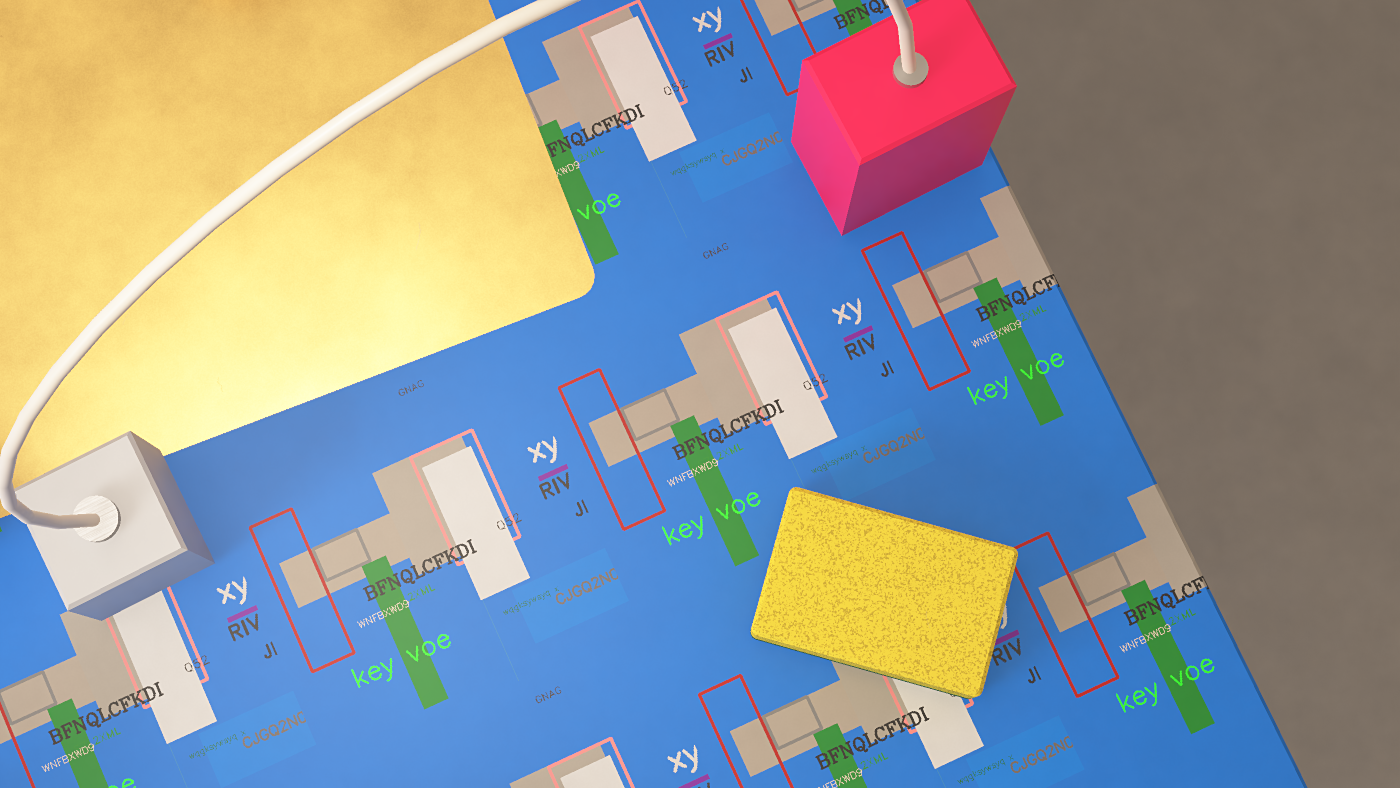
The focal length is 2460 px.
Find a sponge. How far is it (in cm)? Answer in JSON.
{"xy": [884, 593], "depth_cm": 115.0}
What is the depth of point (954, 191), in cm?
121.5
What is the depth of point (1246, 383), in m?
2.11
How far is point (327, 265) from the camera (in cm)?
120.9
